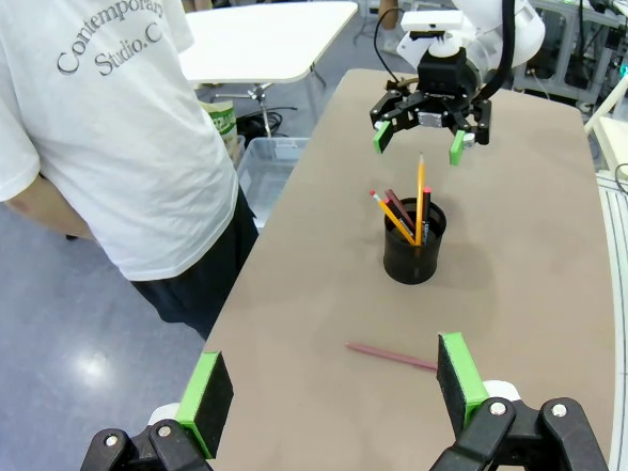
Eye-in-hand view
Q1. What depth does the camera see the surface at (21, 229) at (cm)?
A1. 218.8

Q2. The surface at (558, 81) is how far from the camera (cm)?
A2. 199.9

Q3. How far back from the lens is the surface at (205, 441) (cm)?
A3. 10.9

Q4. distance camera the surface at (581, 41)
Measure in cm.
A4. 175.5

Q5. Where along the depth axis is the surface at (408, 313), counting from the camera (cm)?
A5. 53.1

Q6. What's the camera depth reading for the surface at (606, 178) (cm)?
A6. 79.5

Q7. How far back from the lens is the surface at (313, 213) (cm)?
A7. 66.4

